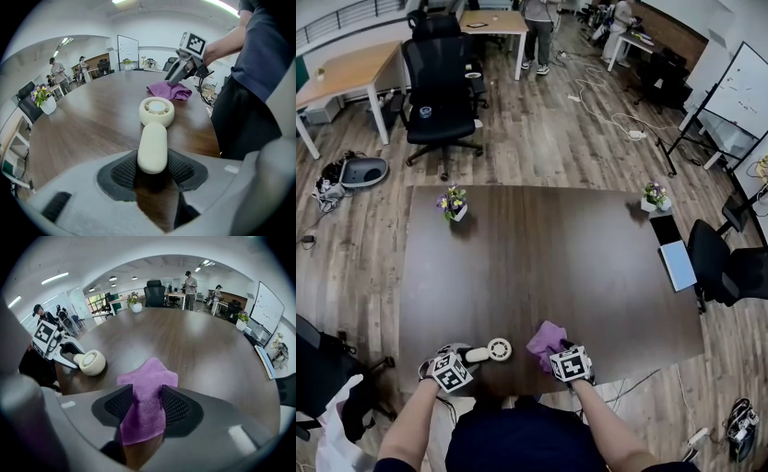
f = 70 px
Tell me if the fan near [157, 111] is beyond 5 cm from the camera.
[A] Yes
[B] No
A

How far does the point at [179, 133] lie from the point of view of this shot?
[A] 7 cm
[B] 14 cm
B

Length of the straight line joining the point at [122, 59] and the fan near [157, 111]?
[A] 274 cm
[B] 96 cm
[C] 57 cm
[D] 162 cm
A

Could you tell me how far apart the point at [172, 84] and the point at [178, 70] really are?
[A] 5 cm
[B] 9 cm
A

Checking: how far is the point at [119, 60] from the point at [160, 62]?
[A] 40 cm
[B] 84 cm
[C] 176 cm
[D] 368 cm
C

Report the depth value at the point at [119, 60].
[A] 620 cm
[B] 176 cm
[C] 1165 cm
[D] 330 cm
B

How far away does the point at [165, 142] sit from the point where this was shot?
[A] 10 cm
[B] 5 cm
A

